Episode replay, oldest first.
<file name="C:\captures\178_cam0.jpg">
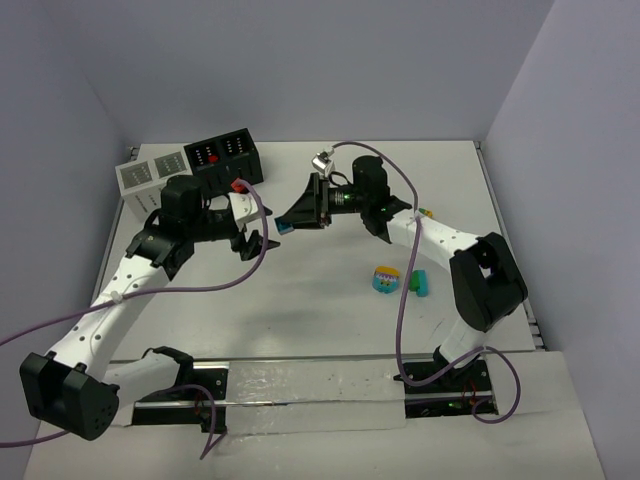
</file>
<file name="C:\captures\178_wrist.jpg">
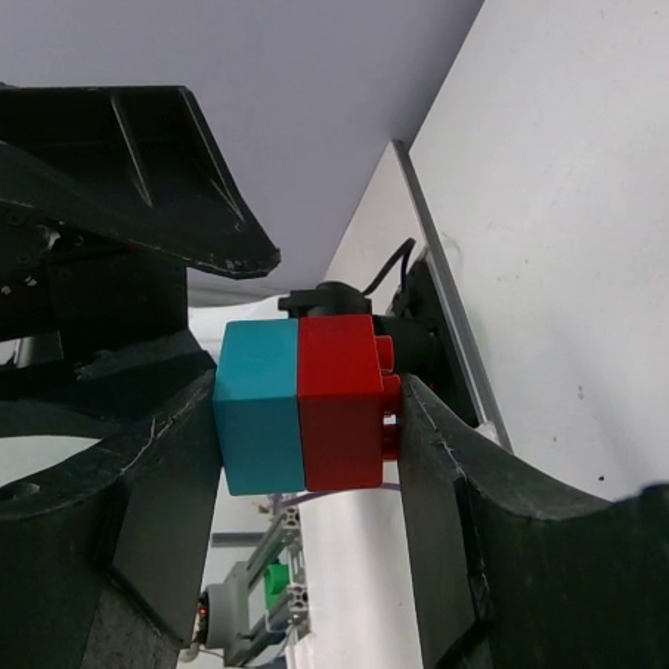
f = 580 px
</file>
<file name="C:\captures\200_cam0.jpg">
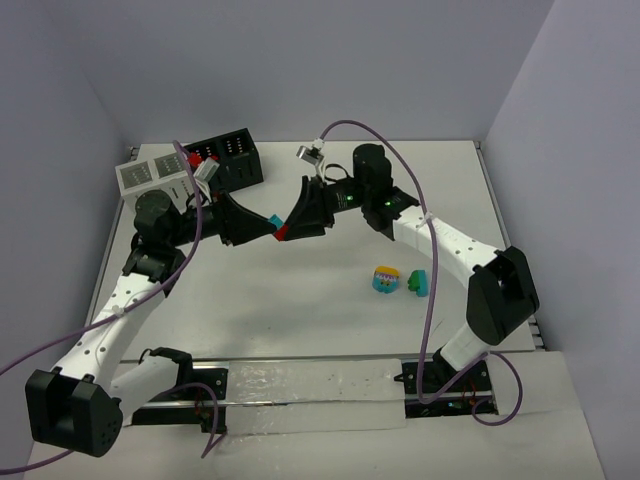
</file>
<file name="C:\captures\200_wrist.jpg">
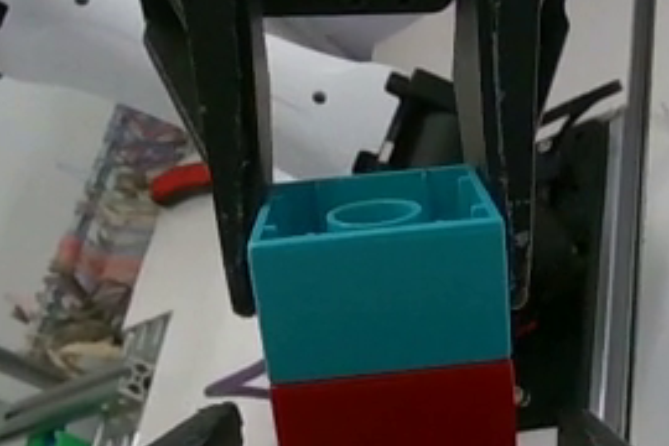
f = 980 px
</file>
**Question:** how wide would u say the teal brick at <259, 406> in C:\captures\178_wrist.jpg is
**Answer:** About 1.9cm.

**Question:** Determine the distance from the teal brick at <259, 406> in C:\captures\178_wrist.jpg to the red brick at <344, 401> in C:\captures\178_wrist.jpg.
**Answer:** About 1.9cm.

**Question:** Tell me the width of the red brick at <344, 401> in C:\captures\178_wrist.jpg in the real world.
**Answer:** About 1.8cm.

